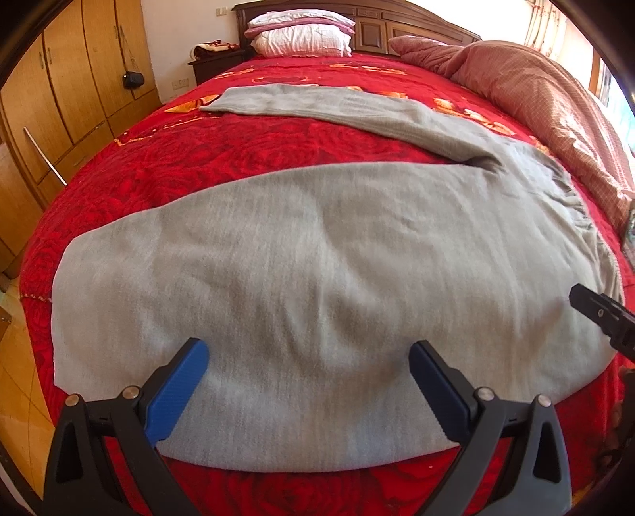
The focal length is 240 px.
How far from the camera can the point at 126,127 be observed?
1321 millimetres

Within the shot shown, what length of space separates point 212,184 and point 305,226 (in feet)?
0.272

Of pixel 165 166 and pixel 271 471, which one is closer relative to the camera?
pixel 271 471

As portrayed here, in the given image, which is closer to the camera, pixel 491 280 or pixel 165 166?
pixel 491 280

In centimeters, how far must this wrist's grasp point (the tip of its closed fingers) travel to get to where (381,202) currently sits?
9.0

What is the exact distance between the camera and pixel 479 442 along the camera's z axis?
4.1 centimetres

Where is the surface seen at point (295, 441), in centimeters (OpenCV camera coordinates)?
(-0.5, 7.5, 8.8)

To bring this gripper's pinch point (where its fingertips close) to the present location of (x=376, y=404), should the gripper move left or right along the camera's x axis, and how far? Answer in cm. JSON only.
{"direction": "right", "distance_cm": 3.1}

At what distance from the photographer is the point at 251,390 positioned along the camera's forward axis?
3.85 inches

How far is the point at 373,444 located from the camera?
3.45 inches

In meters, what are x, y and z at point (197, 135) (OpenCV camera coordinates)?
(-0.124, -0.152, 0.223)

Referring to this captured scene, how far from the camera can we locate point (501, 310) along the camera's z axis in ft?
0.342

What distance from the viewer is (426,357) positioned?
8.5 centimetres

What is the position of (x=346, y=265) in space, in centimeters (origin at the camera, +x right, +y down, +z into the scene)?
(2.0, -0.3, 12.0)

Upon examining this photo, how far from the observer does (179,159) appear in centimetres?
19.1

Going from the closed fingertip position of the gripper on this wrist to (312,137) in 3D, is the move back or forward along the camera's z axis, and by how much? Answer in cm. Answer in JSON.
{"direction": "forward", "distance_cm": 6.7}

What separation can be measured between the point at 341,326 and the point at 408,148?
17.3 cm

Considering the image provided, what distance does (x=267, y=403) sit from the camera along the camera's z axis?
0.313ft

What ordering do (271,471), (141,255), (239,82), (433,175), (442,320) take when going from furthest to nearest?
(239,82)
(433,175)
(141,255)
(442,320)
(271,471)

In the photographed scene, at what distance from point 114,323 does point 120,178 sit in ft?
0.562

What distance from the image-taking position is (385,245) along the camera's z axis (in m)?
0.125

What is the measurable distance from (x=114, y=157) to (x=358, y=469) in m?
0.428

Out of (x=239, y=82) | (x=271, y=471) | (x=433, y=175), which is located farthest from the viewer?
(x=239, y=82)

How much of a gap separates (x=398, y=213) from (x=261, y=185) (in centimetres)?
8.6

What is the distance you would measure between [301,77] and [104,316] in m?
0.632

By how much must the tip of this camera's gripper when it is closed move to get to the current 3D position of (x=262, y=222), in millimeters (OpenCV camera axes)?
(-24, -62, 2)

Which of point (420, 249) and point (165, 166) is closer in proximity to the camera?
point (420, 249)
